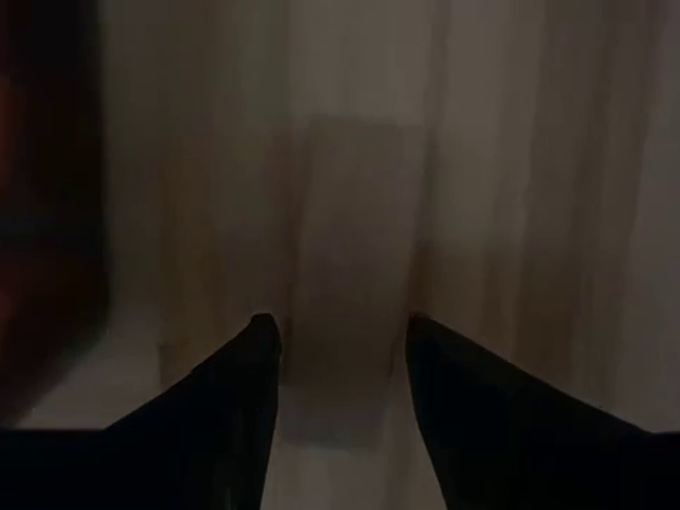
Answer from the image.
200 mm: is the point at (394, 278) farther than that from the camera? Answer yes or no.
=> no
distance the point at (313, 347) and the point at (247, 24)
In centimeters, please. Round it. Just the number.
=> 8
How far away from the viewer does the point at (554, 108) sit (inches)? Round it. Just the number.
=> 4
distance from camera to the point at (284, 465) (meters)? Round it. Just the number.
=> 0.12
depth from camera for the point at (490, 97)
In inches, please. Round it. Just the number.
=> 4
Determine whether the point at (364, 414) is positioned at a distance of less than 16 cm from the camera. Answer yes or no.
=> yes
